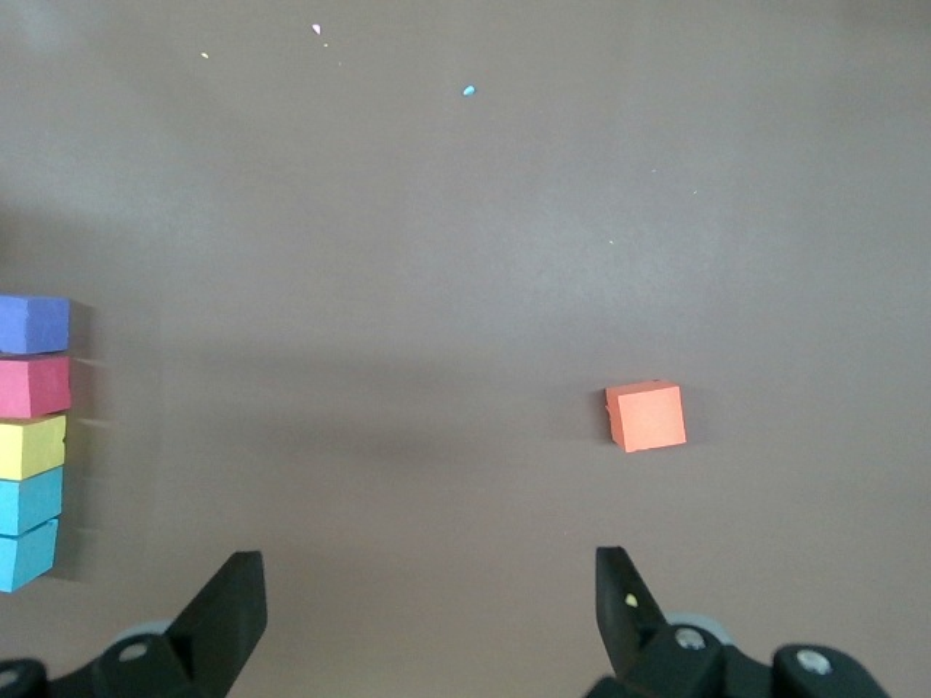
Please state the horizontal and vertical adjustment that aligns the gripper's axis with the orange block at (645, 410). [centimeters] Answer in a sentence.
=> Aligning the claw with the orange block at (645, 410) in the gripper's own frame takes 19.0 centimeters to the right and 4.5 centimeters down.
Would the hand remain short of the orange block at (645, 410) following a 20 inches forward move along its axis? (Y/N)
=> N
